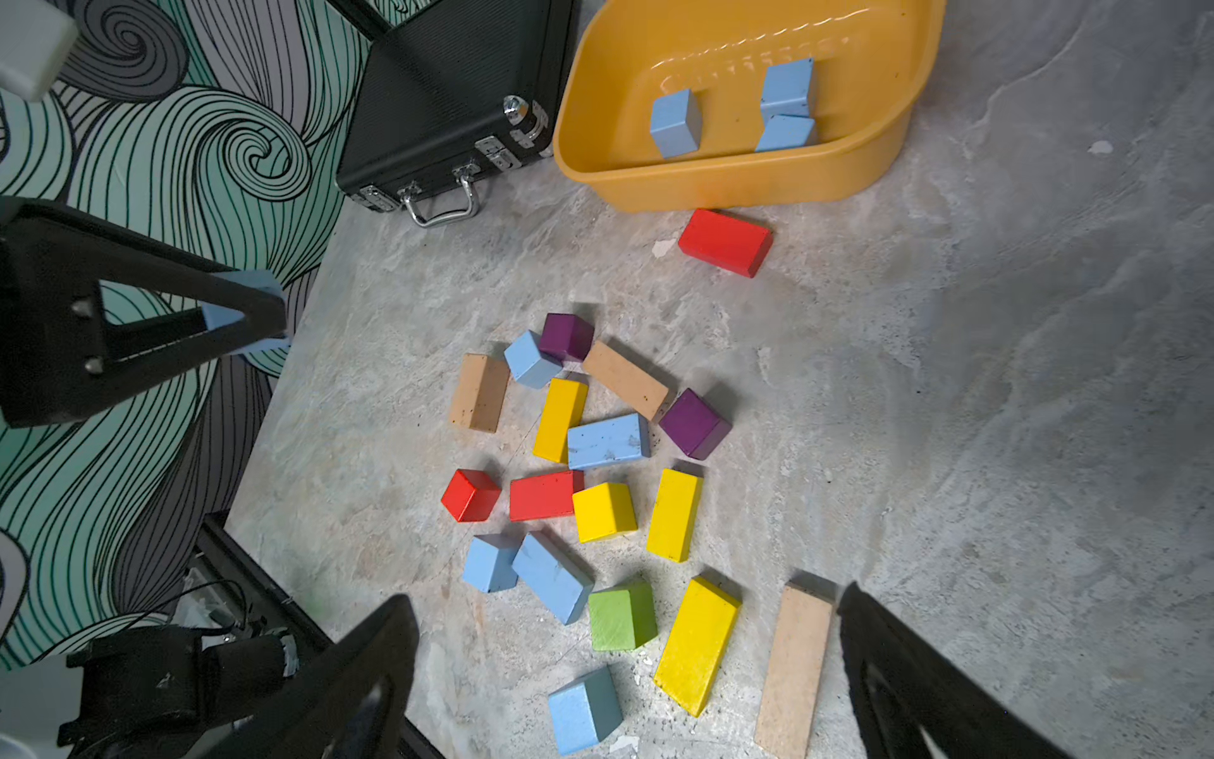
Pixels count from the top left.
If this photo were mirrored top-to-bottom, would the purple cube at pixel x=564, y=336 appear on the left or right of the tan bar at pixel x=791, y=671?
Answer:
left
To slide the purple cube at pixel x=564, y=336 horizontally in the image until it touches the tan bar at pixel x=791, y=671, which way does the purple cube at pixel x=564, y=336 move, left or right?
Answer:
right
